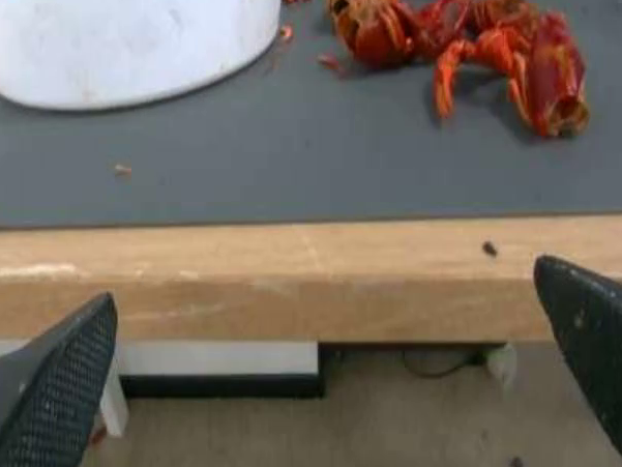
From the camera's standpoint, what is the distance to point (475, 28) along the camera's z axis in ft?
0.997

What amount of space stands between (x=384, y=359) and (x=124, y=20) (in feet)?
3.480

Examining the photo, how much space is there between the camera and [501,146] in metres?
0.218

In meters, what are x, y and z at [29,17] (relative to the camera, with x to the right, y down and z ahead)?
(-0.133, -0.077, 0.231)

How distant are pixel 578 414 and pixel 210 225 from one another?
3.742 feet

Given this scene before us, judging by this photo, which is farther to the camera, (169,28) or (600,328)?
(169,28)

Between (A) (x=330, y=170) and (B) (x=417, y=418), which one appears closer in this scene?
(A) (x=330, y=170)

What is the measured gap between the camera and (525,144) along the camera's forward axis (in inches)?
8.61

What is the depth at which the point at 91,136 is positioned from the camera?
239 millimetres

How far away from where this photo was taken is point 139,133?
0.783ft

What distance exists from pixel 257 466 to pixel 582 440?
2.197 feet

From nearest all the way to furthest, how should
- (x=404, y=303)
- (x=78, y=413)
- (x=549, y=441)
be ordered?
1. (x=78, y=413)
2. (x=404, y=303)
3. (x=549, y=441)

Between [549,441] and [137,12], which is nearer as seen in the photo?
[137,12]

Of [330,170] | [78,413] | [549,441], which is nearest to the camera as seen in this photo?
[78,413]

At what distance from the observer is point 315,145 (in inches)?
8.83

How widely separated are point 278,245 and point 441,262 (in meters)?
0.054

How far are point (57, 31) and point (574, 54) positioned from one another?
0.233m

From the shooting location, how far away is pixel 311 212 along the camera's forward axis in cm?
18.7

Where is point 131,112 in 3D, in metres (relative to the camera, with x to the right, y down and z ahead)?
(-0.093, -0.047, 0.257)

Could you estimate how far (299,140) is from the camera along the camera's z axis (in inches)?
8.98

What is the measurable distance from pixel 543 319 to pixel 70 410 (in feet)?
0.470

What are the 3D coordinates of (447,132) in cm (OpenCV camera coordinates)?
(6.1, -3.4, 22.9)

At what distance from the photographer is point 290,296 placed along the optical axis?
167 millimetres
